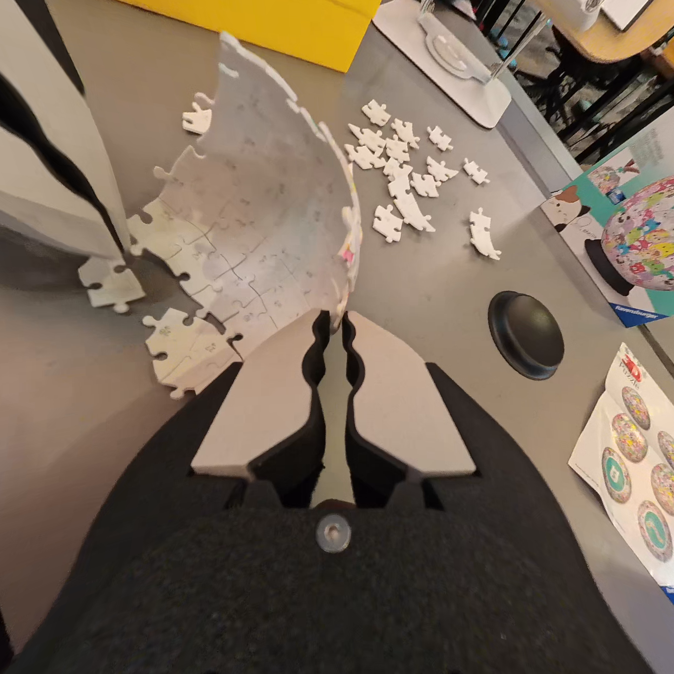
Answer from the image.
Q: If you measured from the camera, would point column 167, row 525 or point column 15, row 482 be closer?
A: The closer one is point column 167, row 525.
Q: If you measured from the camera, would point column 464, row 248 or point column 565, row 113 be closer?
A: The closer one is point column 464, row 248.
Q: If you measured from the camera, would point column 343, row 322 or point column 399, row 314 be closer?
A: The closer one is point column 343, row 322.
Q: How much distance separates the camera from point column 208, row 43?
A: Somewhere near 24.4 centimeters.
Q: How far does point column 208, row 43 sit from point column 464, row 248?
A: Roughly 29.4 centimeters in a straight line.
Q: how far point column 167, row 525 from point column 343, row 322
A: They're about 8.6 centimeters apart.
